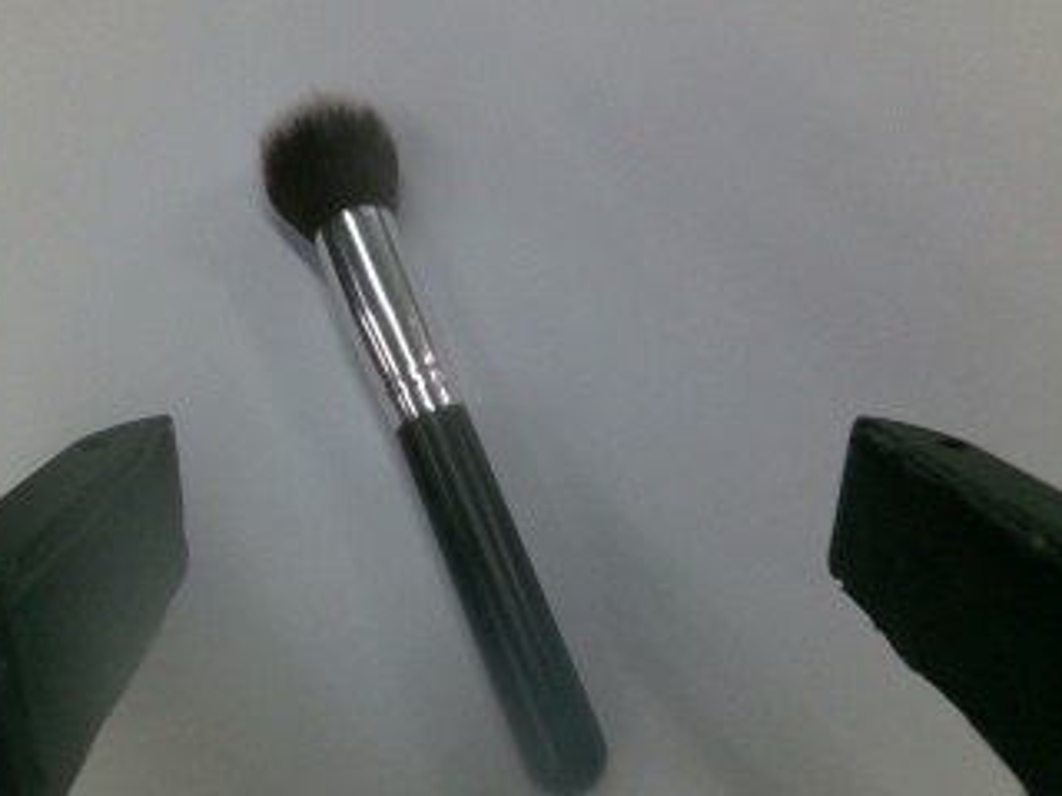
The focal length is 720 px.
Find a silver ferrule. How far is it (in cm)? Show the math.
Position in the image: (360, 240)
Opposite edges: (347, 210), (420, 416)
Span in pixels = √((420 - 347)² + (416 - 210)²) = 219 px
Actual span ≈ 5.1 cm
Distance from the camera = focal length × actual span / span in pixels = 720 × 5.1 / 219 = 16.8 cm
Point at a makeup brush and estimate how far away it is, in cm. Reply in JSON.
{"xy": [330, 147], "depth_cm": 16.4}
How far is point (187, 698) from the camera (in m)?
0.156
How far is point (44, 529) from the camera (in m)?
0.067
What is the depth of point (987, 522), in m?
0.070
